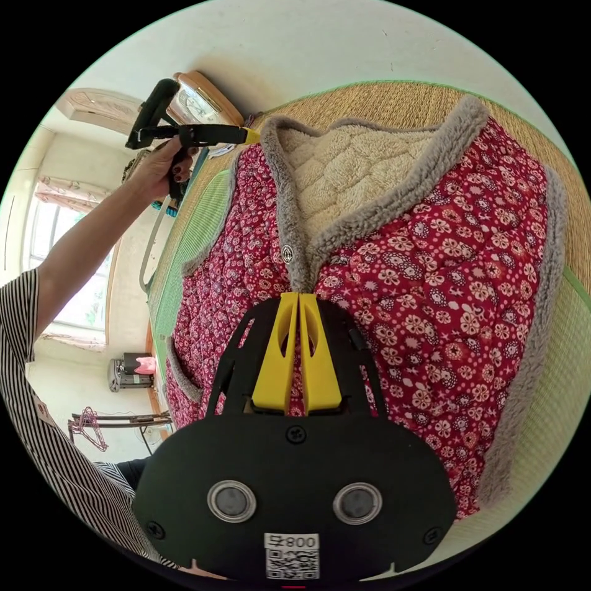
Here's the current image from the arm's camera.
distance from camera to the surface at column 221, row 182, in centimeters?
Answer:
Its depth is about 36.0 cm.
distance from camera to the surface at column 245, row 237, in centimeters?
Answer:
Its depth is about 20.6 cm.
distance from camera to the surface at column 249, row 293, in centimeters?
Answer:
Its depth is about 18.2 cm.
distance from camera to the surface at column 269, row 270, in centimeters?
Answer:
Its depth is about 17.5 cm.
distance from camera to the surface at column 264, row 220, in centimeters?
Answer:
Its depth is about 19.3 cm.
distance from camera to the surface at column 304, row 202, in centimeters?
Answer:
Its depth is about 17.1 cm.
